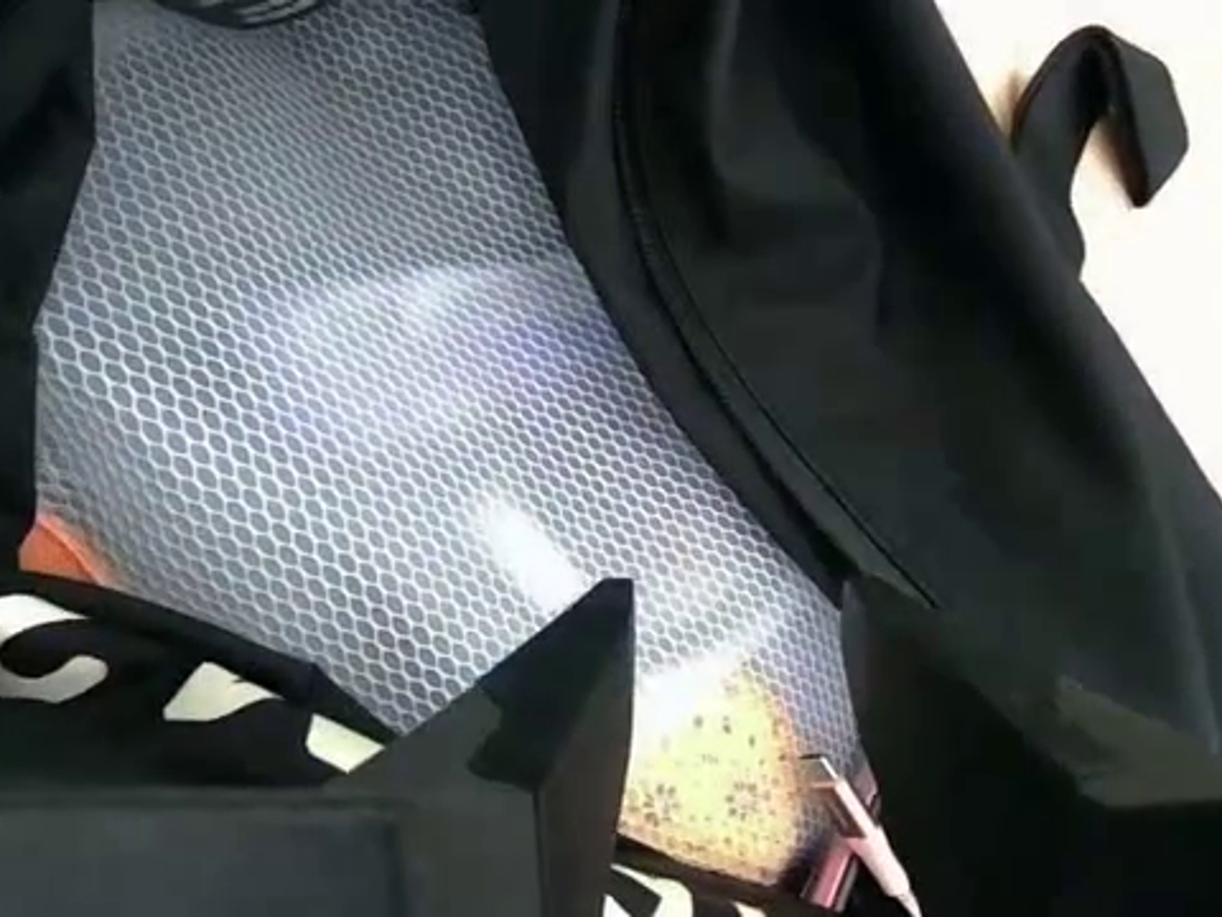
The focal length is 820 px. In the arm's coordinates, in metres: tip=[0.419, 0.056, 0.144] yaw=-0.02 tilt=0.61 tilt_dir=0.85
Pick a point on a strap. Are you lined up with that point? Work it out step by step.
Strap: pixel (1103, 80)
Where the gripper would land if lowered straight down: (544, 577)
Gap right in the image ~ 0.267 m
Gap up in the image ~ 0.213 m
Image right, in the arm's axes = (cos(yaw), sin(yaw)) = (cos(-0.02), sin(-0.02)) = (1.000, -0.020)
Image up, in the arm's axes = (-sin(yaw), cos(yaw)) = (0.020, 1.000)
Move = gap right * image right + gap up * image up = 0.267 * (1.000, -0.020) + 0.213 * (0.020, 1.000) = (0.271, 0.208) m
Goal = tip + move = (0.419, 0.056) + (0.271, 0.208) = (0.690, 0.264) m
Distance to move = sqrt(0.271**2 + 0.208**2) = 0.342 m
Lined up (within 0.02 m)? 0.342 >= 0.02, so no
